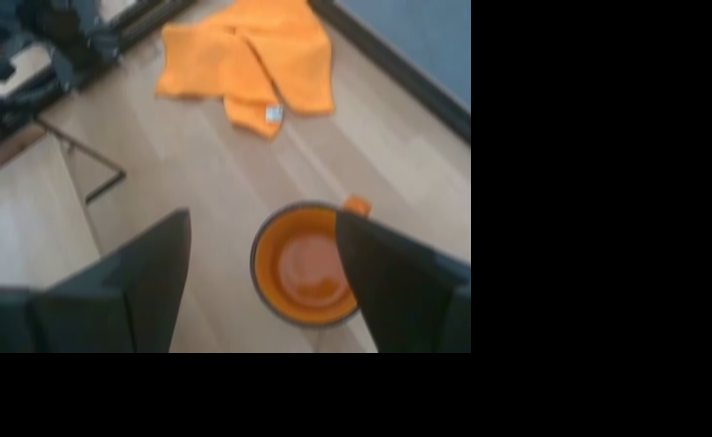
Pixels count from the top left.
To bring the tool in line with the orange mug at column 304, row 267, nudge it right.
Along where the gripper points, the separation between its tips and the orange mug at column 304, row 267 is 21.1cm.
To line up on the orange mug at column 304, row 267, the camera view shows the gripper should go down.
